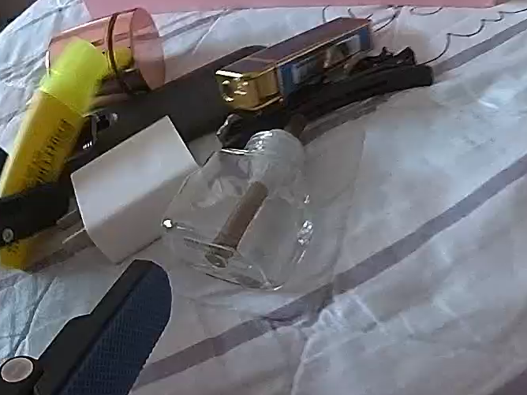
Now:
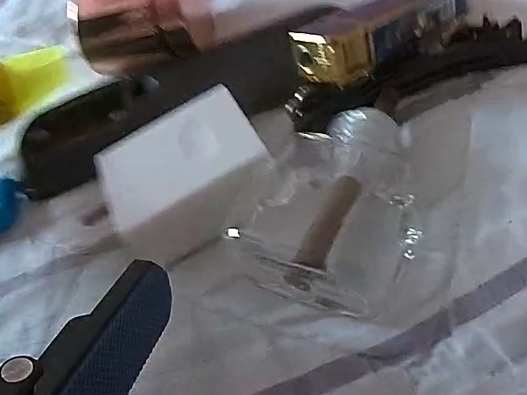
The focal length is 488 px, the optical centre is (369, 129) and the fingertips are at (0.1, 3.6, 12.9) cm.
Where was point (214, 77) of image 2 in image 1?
[162, 110]
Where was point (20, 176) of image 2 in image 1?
[5, 194]
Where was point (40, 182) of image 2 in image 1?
[23, 199]
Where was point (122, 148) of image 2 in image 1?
[89, 169]
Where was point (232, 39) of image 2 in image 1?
[178, 79]
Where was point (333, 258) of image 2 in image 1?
[243, 246]
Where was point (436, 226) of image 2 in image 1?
[329, 219]
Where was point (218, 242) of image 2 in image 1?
[161, 237]
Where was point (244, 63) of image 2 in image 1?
[187, 98]
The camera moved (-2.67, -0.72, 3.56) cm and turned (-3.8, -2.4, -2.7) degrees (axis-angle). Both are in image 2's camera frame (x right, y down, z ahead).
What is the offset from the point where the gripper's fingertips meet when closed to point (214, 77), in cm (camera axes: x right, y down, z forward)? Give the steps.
Match in image 1: (162, 110)
Lens distortion: too large to triangulate
Depth ≈ 17.1 cm
Right of the camera ≈ -5.7 cm
Down from the camera ≈ -1.9 cm
From the fingertips = (right, down, depth) - fingertips = (-5.7, -1.9, 17.1) - (0.1, 3.6, 12.9) = (-5.8, -5.5, 4.2) cm
Between the fingers? no
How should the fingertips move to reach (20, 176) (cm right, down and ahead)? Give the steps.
Match in image 1: (5, 194)
Lens distortion: too large to triangulate
Depth ≈ 14.9 cm
Right of the camera ≈ -13.2 cm
Down from the camera ≈ 1.8 cm
From the fingertips = (right, down, depth) - fingertips = (-13.2, 1.8, 14.9) - (0.1, 3.6, 12.9) = (-13.3, -1.8, 2.0) cm
Between the fingers? no
